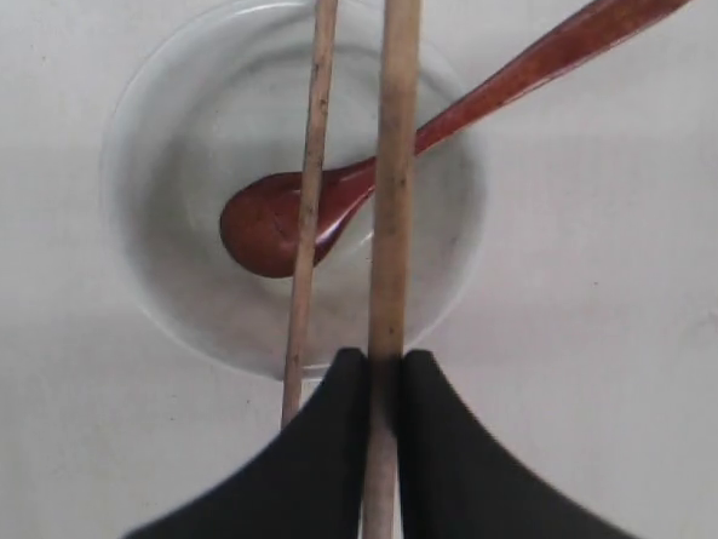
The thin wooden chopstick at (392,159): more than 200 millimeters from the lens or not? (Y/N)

N

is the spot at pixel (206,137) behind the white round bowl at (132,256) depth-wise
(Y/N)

Y

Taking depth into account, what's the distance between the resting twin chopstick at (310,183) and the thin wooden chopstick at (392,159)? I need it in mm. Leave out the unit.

94

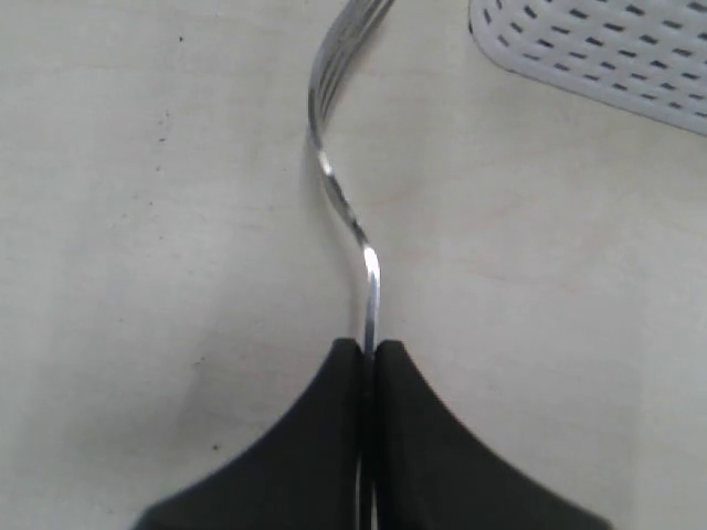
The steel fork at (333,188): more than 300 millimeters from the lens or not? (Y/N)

N

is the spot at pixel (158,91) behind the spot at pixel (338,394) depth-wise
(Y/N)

Y

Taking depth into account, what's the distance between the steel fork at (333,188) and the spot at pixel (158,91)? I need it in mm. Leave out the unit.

51

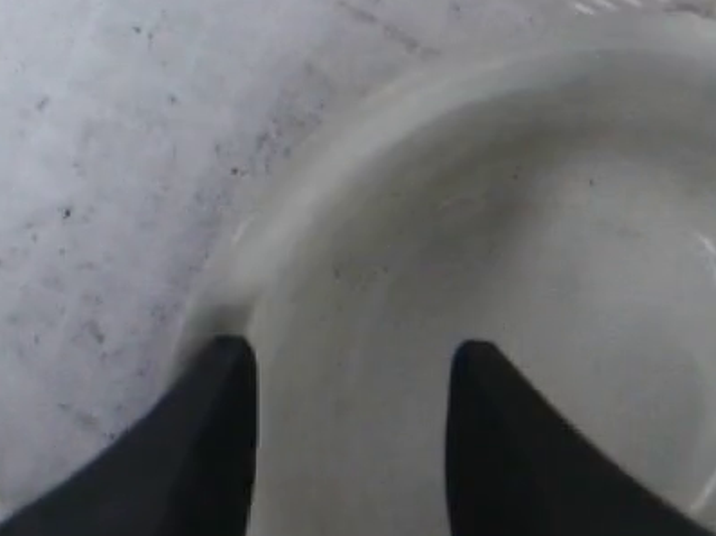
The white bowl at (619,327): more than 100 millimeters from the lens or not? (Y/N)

Y

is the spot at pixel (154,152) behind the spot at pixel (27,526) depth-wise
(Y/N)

Y

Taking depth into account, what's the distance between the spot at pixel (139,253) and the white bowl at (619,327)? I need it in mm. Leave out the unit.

89

